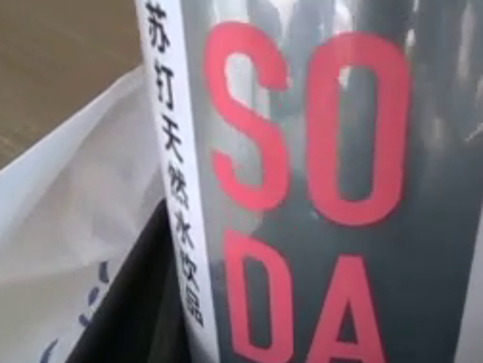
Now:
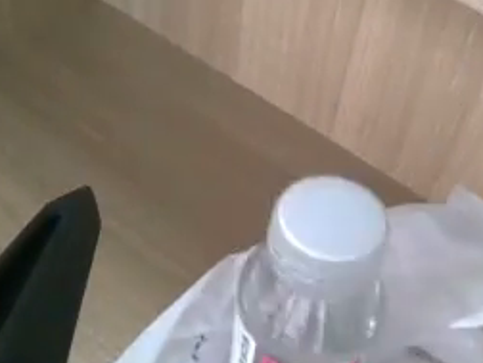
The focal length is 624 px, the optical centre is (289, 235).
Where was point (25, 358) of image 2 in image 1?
on the gripper
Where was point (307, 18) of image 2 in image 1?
out of view
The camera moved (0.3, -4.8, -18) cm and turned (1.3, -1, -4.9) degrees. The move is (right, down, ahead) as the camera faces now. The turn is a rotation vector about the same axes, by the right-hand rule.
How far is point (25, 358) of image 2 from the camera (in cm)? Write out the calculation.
In image 1: it moves with the camera, so can't triangulate
Depth by eye: about 8.7 cm
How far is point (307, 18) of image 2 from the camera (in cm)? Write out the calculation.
In image 1: out of view, so can't triangulate
Depth by eye: about 44.0 cm
